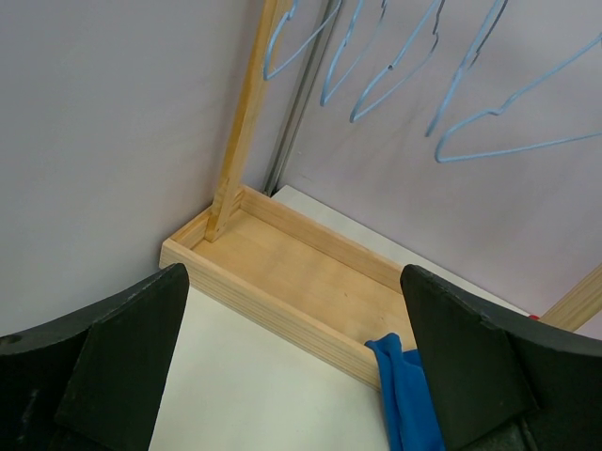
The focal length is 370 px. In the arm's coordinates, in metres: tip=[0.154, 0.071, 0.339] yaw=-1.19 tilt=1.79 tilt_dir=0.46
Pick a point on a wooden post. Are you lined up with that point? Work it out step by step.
Wooden post: at (254, 88)
Where the gripper would land, going straight down: below the picture
Offset right in the picture ≈ -0.051 m
Offset up in the picture ≈ 0.389 m
Picture right, in the arm's axes = (cos(yaw), sin(yaw)) = (cos(-1.19), sin(-1.19)) = (0.372, -0.928)
Picture up, in the arm's axes = (-sin(yaw), cos(yaw)) = (0.928, 0.372)
Move = offset right · picture right + offset up · picture up = -0.051 · (0.372, -0.928) + 0.389 · (0.928, 0.372) = (0.342, 0.192) m
New position = tip + move = (0.154, 0.071) + (0.342, 0.192) = (0.496, 0.263) m
Length of the move = √(0.342² + 0.192²) = 0.392 m
Lined up (within 0.02 m)? 0.392 ≥ 0.02, so no
